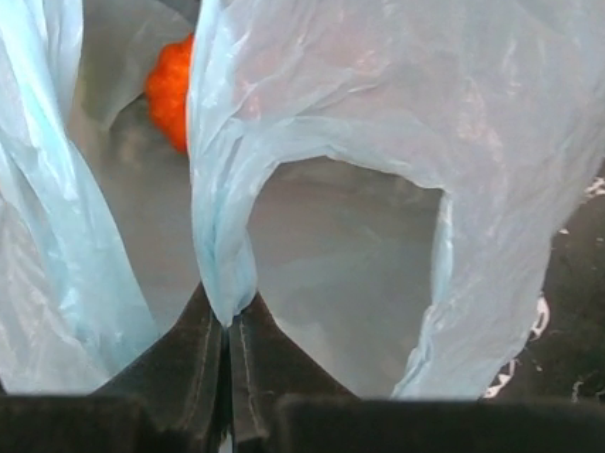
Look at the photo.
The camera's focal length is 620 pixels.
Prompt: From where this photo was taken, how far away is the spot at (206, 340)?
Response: Approximately 3.9 inches.

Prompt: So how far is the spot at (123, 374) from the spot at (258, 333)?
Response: Approximately 1.0 inches.

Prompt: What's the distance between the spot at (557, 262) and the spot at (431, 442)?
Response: Approximately 16.7 inches.

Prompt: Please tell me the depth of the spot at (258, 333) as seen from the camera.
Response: Approximately 4.1 inches.

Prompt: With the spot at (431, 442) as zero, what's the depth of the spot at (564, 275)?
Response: Approximately 15.5 inches.

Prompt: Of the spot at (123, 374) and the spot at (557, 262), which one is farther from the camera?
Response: The spot at (557, 262).

